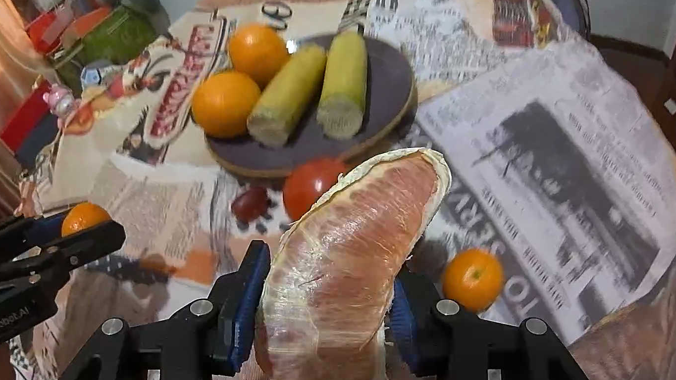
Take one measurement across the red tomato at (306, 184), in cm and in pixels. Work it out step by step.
True size ≈ 3.9 cm
Edge pixels: (284, 206), (332, 159)
Size in the image = √((332 − 284)² + (206 − 159)²) = 67 px
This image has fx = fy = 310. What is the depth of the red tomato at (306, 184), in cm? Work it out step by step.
Depth = focal length × true size ÷ size in the image = 310 × 3.9 ÷ 67 = 18.0 cm
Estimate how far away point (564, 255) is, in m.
0.141
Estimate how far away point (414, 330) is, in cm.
7.0
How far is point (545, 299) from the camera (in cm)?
13.1
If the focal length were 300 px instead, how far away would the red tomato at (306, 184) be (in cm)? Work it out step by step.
Depth = focal length × true size ÷ size in the image = 300 × 3.9 ÷ 67 = 17.5 cm
